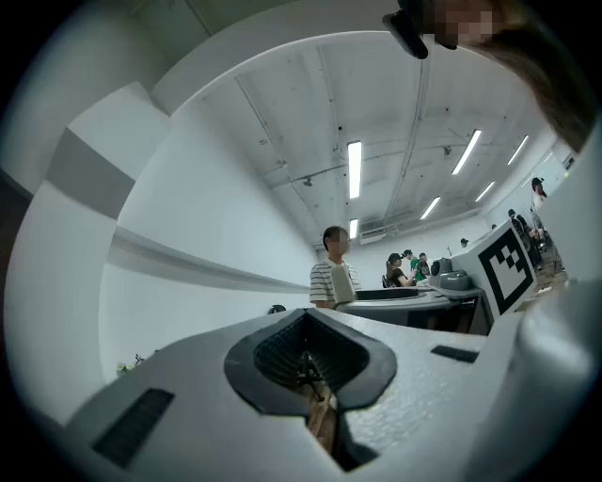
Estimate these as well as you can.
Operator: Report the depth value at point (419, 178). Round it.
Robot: 2.8 meters
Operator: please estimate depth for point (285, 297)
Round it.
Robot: 2.2 meters
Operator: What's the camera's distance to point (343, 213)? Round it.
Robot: 3.7 meters
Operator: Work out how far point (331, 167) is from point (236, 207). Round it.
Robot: 1.8 meters
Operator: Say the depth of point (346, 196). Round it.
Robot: 3.2 meters
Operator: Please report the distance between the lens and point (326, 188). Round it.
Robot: 2.9 meters
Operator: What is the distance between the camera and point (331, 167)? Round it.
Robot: 2.4 meters
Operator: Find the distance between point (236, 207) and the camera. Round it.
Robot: 1.4 meters
